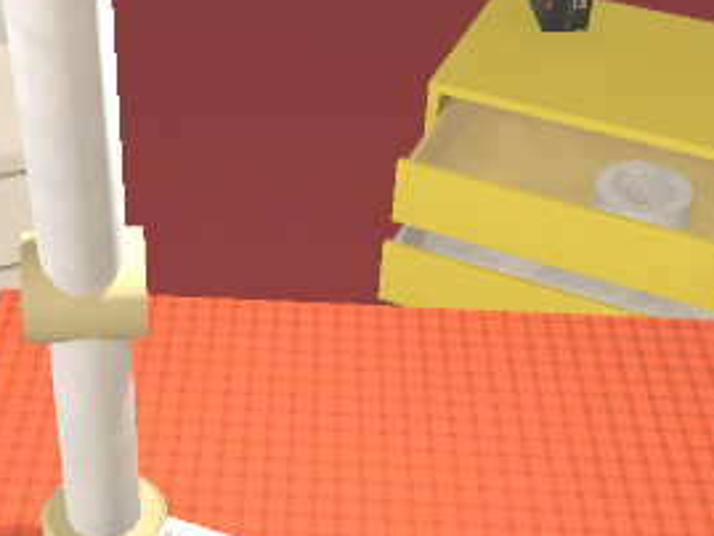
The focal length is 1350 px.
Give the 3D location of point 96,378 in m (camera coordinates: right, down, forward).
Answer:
(-0.126, 0.054, 0.648)

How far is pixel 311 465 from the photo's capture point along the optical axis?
2.698 feet

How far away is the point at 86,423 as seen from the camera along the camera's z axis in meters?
0.67

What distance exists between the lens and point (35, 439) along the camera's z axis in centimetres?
82.2

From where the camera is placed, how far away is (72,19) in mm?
482

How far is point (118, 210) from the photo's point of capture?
22.98 inches

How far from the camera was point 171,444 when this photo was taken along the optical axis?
827 millimetres

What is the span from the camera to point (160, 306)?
36.55 inches

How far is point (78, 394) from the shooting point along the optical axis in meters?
0.65

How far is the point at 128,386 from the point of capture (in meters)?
0.67
